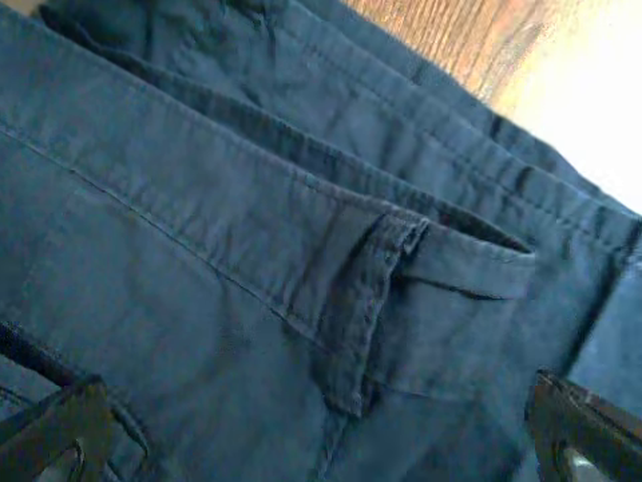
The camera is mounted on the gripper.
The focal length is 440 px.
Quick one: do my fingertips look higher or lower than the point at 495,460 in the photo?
higher
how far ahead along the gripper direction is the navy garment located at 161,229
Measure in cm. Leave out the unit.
6.1
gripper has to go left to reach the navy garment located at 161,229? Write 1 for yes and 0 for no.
1
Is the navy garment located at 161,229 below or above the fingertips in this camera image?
above
